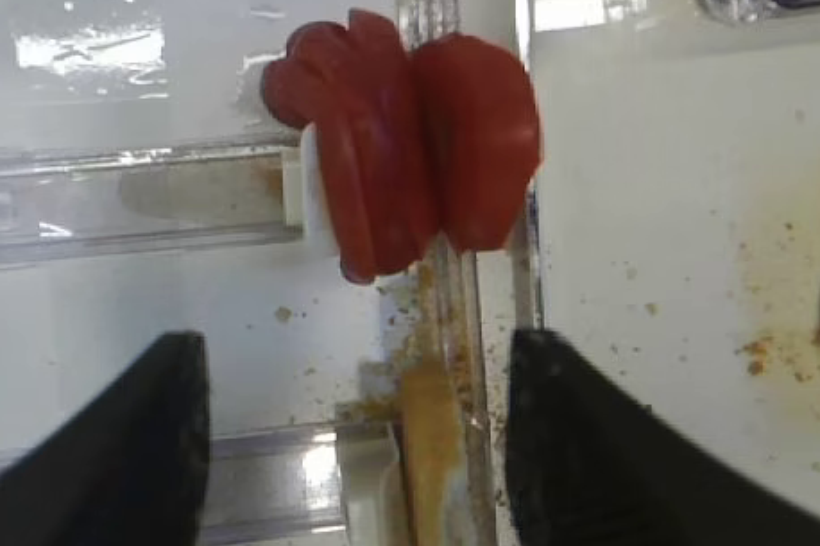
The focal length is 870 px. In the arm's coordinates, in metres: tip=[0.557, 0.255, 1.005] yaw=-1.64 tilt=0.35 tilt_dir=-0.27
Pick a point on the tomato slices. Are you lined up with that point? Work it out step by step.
Tomato slices: pixel (410, 145)
Spot straight below the gripper: (314, 253)
Error right in the picture ≈ 0.026 m
Error up in the picture ≈ 0.036 m
Picture right, in the arm's axes = (cos(yaw), sin(yaw)) = (cos(-1.64), sin(-1.64)) = (-0.069, -0.998)
Picture up, in the arm's axes = (-sin(yaw), cos(yaw)) = (0.998, -0.069)
Move = error right · picture right + error up · picture up = 0.026 · (-0.069, -0.998) + 0.036 · (0.998, -0.069) = (0.034, -0.028) m
New position = tip + move = (0.557, 0.255) + (0.034, -0.028) = (0.591, 0.227) m
Distance to move = √(0.034² + (-0.028)²) = 0.044 m
Lined up (within 0.02 m)? 0.044 ≥ 0.02, so no
